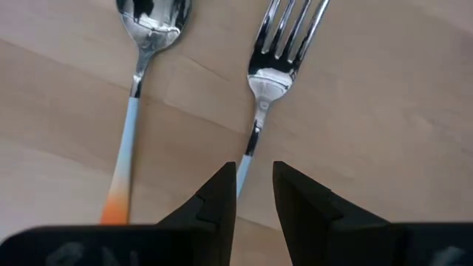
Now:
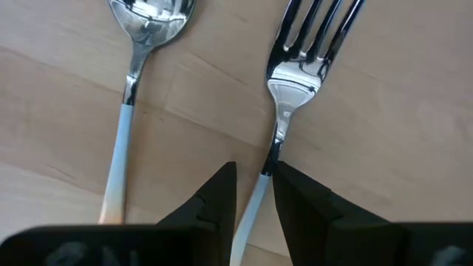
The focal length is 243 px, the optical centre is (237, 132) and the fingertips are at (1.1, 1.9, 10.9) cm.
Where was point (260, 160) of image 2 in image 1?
[243, 143]
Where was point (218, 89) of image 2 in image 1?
[207, 86]
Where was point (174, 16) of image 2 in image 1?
[172, 28]
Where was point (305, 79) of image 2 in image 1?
[279, 77]
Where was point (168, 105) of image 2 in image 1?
[166, 98]
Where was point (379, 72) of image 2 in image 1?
[339, 70]
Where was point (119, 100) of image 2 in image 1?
[127, 94]
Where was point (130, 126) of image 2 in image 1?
[136, 116]
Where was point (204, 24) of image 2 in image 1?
[196, 33]
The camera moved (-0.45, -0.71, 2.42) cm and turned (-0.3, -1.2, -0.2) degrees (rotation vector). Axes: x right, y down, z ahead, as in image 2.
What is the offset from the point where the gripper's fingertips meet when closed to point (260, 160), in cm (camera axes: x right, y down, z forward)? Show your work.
Match in image 1: (243, 143)
Lens distortion: small
With the camera's turn undone = (243, 143) rotated by (0.3, 1.2, 0.2) degrees = (248, 142)
Disparity in y = 142 - 160 = -18 px
Pixels from centre = 142 - 132 = 10 px
Depth = (focal length * move down - pixels from centre * move ahead) / disparity = (243 * (-0.71) - 10 * 2.42) / (-18) = (-172.53 - 24.2) / (-18) = -196.73 / (-18) = 10.9 cm
Right of the camera = (x - centre x) * depth / focal length = (260 - 237) * 10.9 / 243 = 1.0 cm
Down from the camera = (y - centre y) * depth / focal length = (160 - 132) * 10.9 / 243 = 1.3 cm
Offset = (right, down, depth) - fingertips = (1.0, 1.3, 10.9) - (1.1, 1.9, 10.9) = (-0.1, -0.6, 0.0) cm
Between the fingers? yes
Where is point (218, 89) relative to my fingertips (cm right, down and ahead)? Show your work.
Match in image 1: (207, 86)
Lens distortion: small
With the camera's turn undone = (207, 86) rotated by (0.3, 1.2, 0.2) degrees = (212, 85)
Disparity in x = 212 - 218 = -6 px, too small to triangulate
Depth ≈ 10.6 cm
Right of the camera = (x - centre x) * depth / focal length = (218 - 237) * 10.6 / 243 = -0.8 cm
Down from the camera = (y - centre y) * depth / focal length = (89 - 132) * 10.6 / 243 = -1.9 cm
Offset = (right, down, depth) - fingertips = (-0.8, -1.9, 10.6) - (1.1, 1.9, 10.9) = (-1.9, -3.8, -0.3) cm
Between the fingers? no
